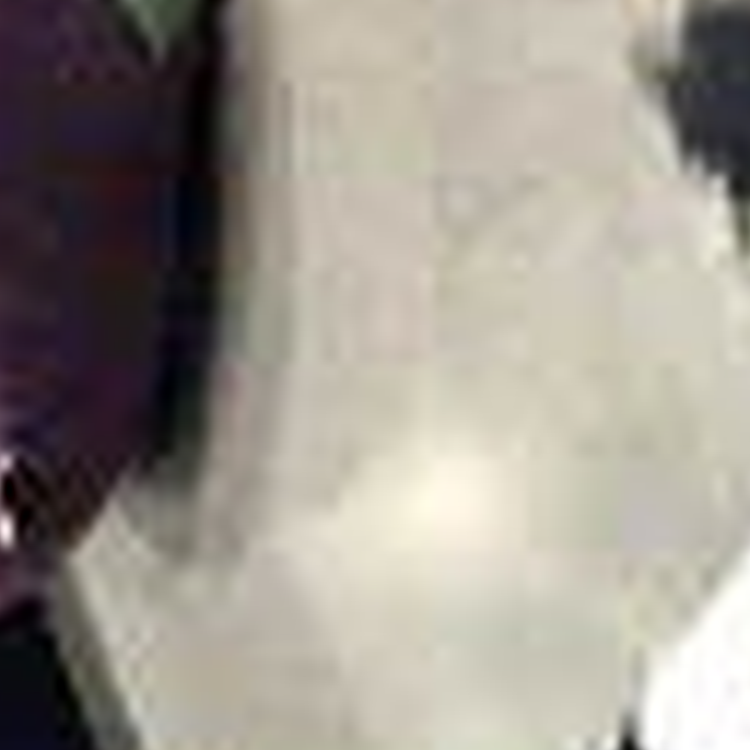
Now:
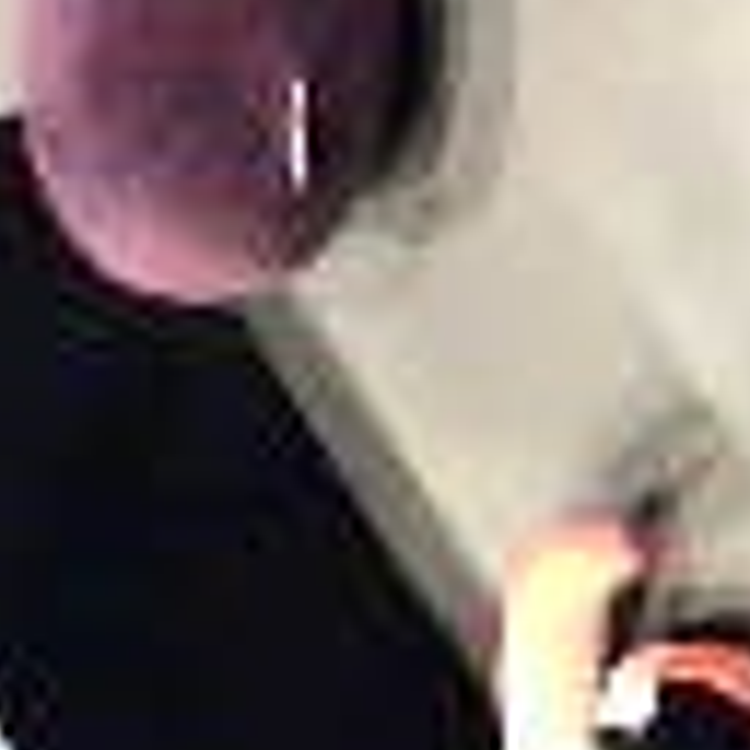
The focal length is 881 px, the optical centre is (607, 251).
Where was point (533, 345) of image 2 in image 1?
[268, 718]
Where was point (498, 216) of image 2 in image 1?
[247, 578]
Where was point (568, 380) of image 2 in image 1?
out of view
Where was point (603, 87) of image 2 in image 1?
[363, 510]
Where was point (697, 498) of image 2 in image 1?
out of view
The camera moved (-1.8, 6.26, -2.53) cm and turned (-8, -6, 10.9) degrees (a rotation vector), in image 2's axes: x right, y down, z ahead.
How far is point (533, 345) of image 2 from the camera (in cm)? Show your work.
Same point in image 1: (268, 718)
Lens distortion: too large to triangulate
Depth ≈ 21.3 cm
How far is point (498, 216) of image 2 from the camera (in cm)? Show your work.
Same point in image 1: (247, 578)
Lens distortion: too large to triangulate
Depth ≈ 21.0 cm
